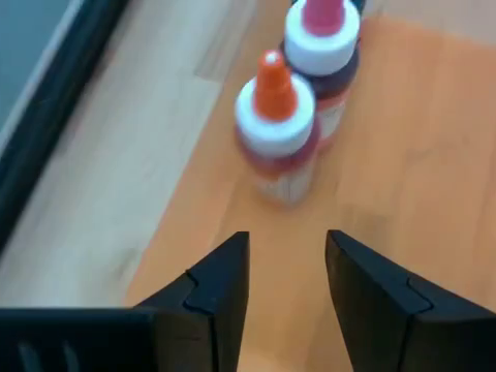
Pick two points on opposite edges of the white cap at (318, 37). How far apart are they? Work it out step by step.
Physical span ≈ 2.9 cm
Endpoints: (285, 37), (357, 37)
Span in pixels = 357 - 285 = 72 px
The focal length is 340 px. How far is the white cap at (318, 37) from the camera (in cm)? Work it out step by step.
Depth = focal length · physical span / span in pixels = 340 · 2.9 / 72 = 13.7 cm
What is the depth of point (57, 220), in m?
0.21
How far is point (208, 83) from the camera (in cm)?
22.5
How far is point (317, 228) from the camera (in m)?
0.20
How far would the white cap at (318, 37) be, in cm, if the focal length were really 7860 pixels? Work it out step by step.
Depth = focal length · physical span / span in pixels = 7860 · 2.9 / 72 = 316.6 cm
